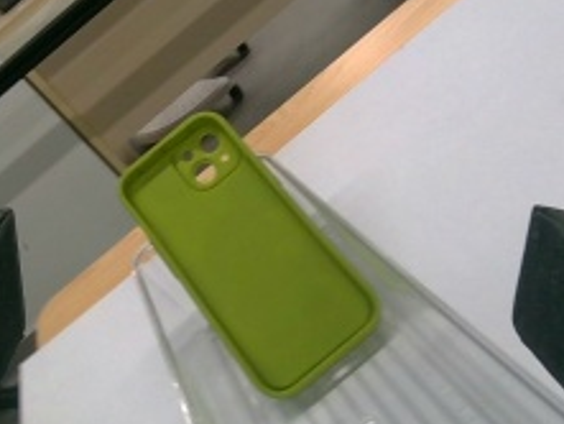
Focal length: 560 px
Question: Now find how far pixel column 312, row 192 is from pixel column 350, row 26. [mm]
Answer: ~1682 millimeters

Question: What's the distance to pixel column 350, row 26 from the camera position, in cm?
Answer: I'd estimate 193.5 centimeters.

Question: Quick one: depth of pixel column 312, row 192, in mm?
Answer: Estimated at 388 millimeters.

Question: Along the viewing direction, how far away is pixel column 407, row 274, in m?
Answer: Approximately 0.303 meters.

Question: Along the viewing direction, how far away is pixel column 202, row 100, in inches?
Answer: Looks like 75.7 inches.

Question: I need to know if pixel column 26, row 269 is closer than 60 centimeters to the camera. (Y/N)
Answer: N

